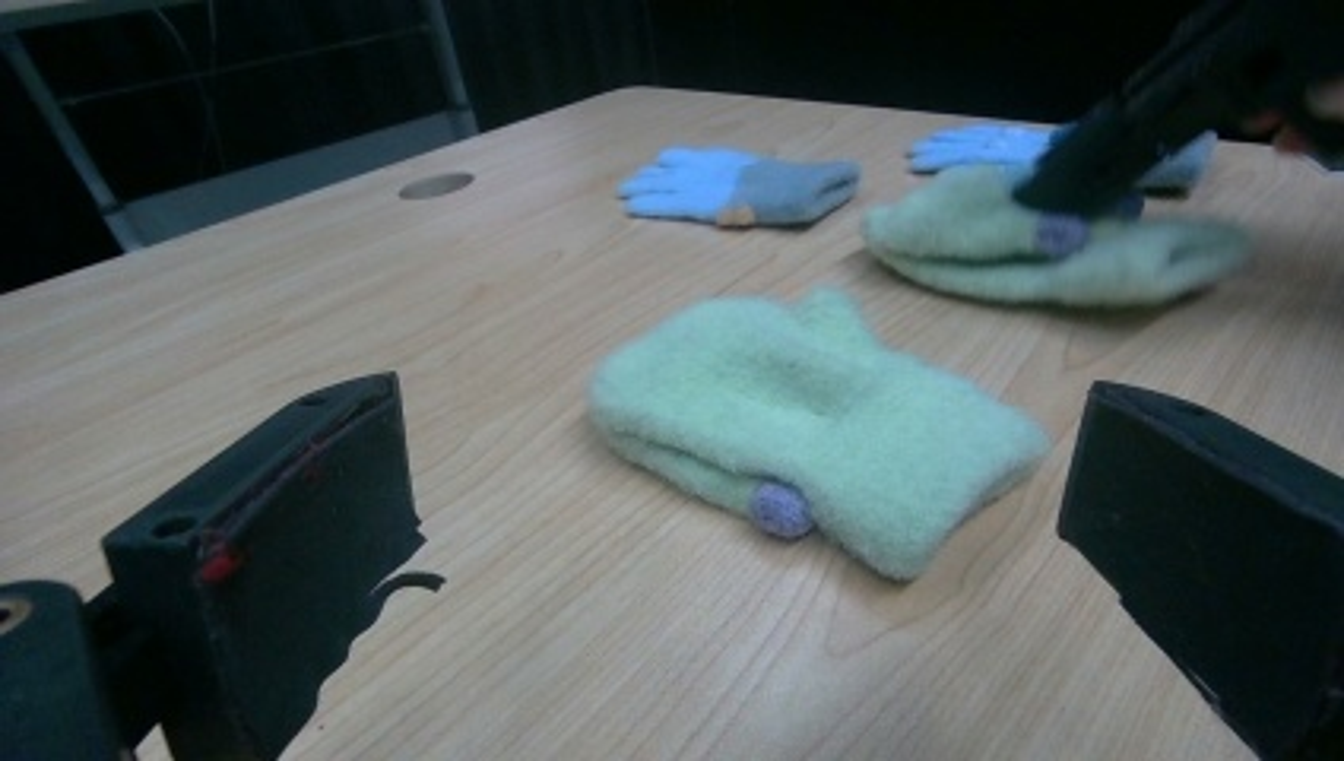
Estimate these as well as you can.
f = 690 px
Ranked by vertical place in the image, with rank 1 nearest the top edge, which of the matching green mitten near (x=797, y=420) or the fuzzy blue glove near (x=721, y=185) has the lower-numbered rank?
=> the fuzzy blue glove
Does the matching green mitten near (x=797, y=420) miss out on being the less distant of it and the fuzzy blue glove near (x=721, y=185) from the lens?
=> no
